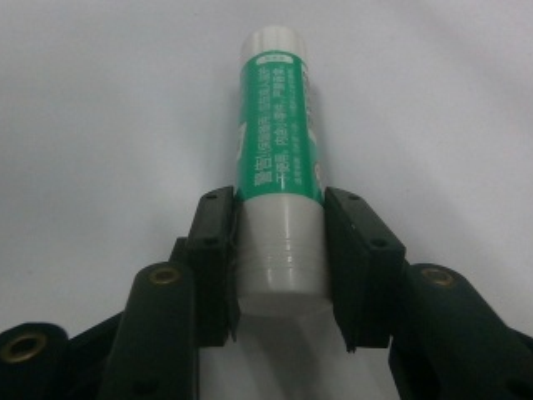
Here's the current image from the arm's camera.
From where this photo was taken, how far away is the glue stick? Tell me briefly.
Estimated at 7.4 cm.
Quick check: width of the glue stick? Tell me briefly.
Just about 1.9 cm.
